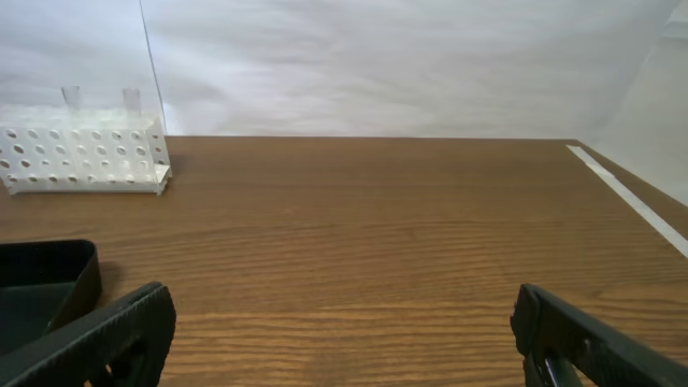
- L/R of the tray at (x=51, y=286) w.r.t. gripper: left
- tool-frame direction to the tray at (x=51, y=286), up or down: down
